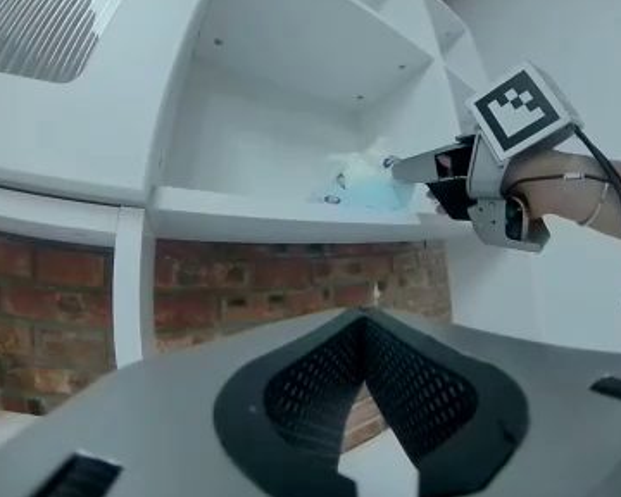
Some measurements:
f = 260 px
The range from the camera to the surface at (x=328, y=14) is 28.0 cm.
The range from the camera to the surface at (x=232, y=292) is 47.9 cm.
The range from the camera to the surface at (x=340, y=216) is 23.0 cm.
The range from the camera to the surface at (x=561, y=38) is 45.5 cm.
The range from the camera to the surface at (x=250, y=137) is 43.2 cm.
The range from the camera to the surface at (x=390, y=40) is 32.1 cm.
